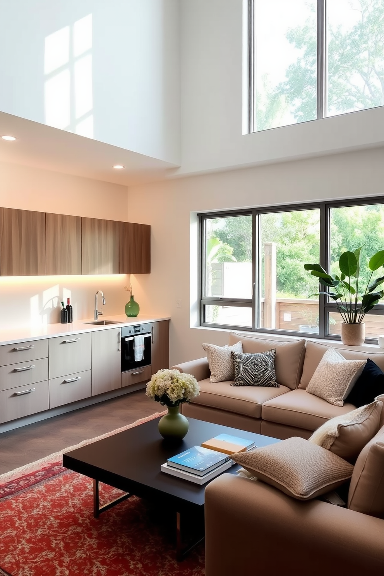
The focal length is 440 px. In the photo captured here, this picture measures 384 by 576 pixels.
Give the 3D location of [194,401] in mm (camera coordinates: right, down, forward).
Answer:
(19, 995, 3850)

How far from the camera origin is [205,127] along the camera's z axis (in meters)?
5.07

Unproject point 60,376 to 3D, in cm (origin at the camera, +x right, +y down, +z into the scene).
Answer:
(-130, 88, 436)

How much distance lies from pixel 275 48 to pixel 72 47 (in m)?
2.18

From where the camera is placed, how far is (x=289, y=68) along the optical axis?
465cm

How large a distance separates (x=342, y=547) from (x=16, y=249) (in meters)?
3.85

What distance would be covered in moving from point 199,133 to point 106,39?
140 centimetres

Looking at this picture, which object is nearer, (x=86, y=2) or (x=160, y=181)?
(x=86, y=2)

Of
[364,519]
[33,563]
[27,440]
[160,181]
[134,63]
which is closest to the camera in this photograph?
[364,519]

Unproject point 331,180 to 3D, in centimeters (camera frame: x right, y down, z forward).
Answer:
(138, -107, 436)

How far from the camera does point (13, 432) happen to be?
13.1ft

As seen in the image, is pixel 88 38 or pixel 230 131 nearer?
pixel 88 38

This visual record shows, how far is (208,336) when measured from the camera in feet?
17.6

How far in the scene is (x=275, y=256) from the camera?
5.00 metres

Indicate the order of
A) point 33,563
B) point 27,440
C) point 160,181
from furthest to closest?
point 160,181 > point 27,440 > point 33,563

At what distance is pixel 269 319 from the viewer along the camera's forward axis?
5055mm

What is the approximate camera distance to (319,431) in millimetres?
2016

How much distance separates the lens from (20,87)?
348 centimetres

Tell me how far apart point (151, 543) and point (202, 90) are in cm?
459

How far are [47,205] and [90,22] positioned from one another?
6.46 feet

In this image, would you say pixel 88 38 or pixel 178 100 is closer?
pixel 88 38

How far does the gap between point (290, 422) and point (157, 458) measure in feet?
3.86

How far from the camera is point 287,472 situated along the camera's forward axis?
5.30ft
